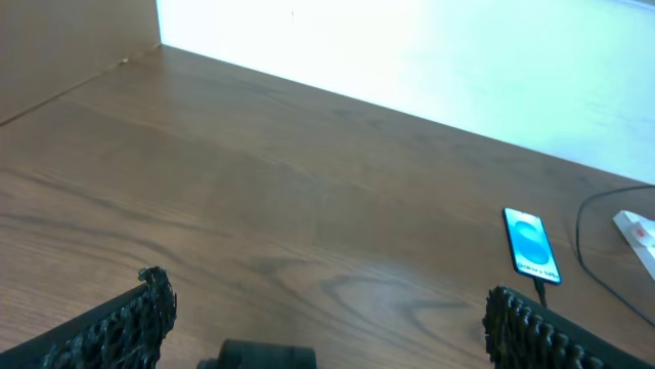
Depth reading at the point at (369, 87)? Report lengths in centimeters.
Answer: 85.4
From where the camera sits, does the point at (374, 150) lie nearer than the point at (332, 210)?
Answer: No
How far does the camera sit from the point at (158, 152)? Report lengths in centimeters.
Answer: 58.4
